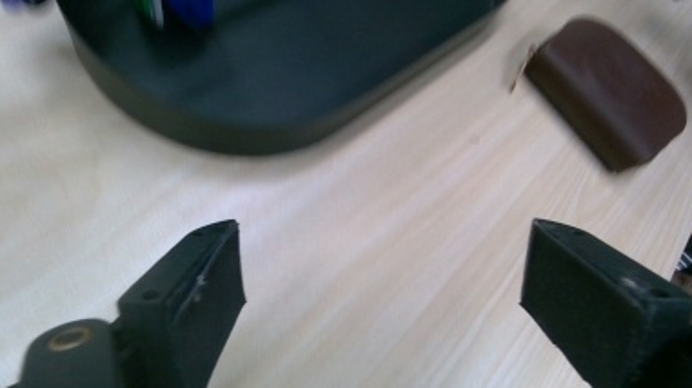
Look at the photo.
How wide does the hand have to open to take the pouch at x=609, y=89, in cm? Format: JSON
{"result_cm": 10.1}
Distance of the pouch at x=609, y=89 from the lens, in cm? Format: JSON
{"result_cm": 25.3}
